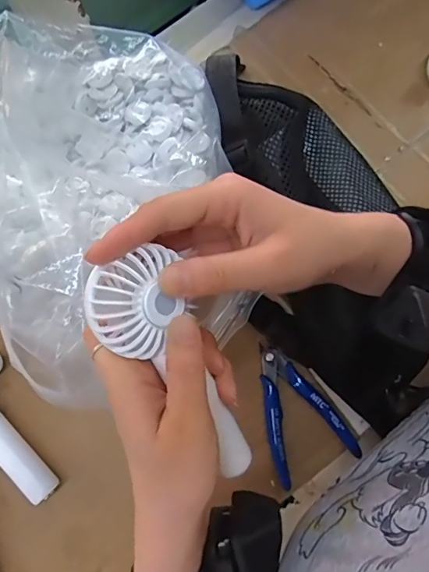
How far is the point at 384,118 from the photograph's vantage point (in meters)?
0.436

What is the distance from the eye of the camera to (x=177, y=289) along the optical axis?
0.711 ft

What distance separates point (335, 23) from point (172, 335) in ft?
1.252

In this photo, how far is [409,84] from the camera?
441 millimetres

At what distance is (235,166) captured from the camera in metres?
0.334

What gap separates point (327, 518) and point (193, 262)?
6.42 inches

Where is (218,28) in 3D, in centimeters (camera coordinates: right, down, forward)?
(0.4, -25.7, 45.6)

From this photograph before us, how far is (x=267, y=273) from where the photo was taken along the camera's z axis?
0.219 m

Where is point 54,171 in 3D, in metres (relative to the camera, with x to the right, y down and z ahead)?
(-0.119, -0.085, 0.339)

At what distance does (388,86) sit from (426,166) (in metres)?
0.087

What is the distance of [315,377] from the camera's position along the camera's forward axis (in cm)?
39.1

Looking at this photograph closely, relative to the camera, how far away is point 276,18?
45.5 centimetres

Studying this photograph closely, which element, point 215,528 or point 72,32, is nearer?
point 215,528

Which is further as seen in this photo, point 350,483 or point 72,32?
point 72,32

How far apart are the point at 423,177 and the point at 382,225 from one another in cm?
19.6

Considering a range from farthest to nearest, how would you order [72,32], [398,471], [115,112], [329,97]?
[329,97]
[115,112]
[72,32]
[398,471]

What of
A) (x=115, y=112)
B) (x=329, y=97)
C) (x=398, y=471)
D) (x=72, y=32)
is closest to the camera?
(x=398, y=471)

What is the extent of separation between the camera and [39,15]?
30.2 cm

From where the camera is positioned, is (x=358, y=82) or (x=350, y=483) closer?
(x=350, y=483)

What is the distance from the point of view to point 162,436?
0.710ft

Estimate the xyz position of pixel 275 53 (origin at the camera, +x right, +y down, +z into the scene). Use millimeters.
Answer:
(60, -227, 446)

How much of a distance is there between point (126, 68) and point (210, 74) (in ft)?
0.210

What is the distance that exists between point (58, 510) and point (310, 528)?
0.714ft
